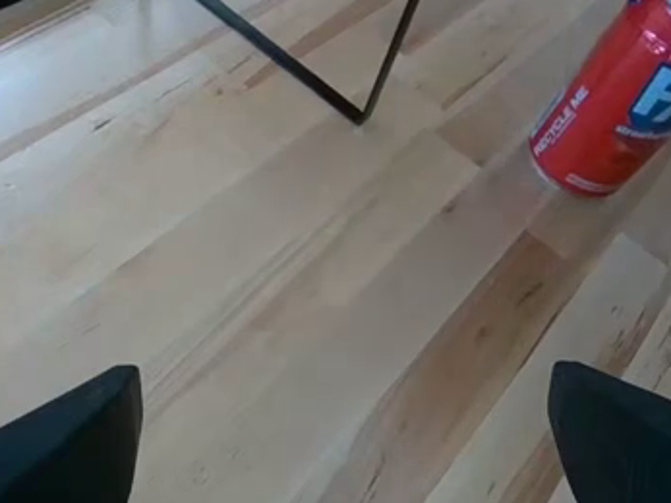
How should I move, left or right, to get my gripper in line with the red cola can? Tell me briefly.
Should be right.

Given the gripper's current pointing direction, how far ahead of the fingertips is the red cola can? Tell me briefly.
Roughly 22.8 centimeters ahead of the tips.

